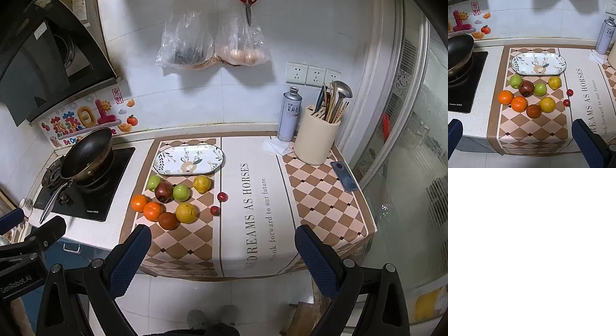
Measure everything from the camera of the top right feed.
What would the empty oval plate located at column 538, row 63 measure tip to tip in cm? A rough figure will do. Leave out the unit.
29
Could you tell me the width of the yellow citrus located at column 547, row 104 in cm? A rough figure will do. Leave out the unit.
6
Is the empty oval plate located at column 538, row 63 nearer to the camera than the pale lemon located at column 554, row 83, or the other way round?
pale lemon
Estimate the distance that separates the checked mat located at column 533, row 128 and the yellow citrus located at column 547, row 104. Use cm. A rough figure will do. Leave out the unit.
11
